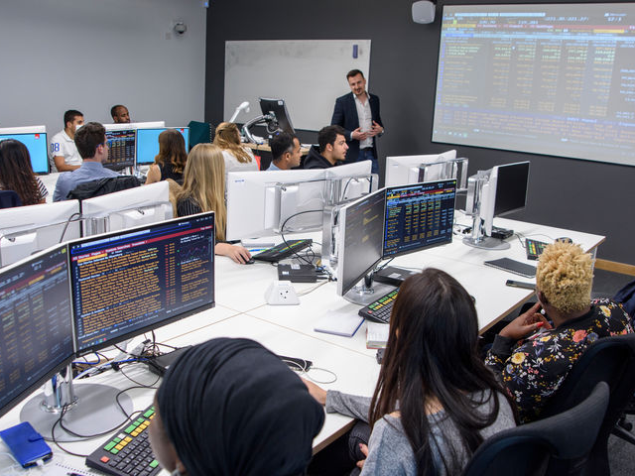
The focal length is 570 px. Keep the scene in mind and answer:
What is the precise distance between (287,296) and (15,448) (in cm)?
123

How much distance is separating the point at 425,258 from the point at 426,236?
1.18ft

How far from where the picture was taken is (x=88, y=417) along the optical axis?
1.50 m

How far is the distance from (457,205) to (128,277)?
4.97m

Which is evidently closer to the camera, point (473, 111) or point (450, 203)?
point (450, 203)

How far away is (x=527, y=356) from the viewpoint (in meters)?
1.68

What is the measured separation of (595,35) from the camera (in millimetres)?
4999

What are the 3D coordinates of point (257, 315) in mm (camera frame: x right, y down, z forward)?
(-238, 309, 2259)

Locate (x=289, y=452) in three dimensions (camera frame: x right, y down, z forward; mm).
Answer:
(-43, 324, 859)

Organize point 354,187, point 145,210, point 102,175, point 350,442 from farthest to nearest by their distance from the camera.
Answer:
point 102,175, point 354,187, point 145,210, point 350,442

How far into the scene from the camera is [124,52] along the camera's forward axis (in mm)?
7329

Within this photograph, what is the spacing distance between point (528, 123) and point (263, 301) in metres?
4.05

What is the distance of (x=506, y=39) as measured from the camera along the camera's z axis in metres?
5.46

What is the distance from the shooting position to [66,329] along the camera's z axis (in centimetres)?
146

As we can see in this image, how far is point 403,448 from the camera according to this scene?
1.23 m

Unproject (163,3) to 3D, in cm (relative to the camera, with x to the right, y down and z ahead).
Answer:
(-206, -313, 761)

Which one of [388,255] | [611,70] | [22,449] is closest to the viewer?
[22,449]

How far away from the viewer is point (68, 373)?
60.7 inches

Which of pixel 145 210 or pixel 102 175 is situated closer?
pixel 145 210

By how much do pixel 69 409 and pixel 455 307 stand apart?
1.05 metres

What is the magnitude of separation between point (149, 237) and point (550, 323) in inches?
58.6

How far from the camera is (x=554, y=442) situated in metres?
1.10
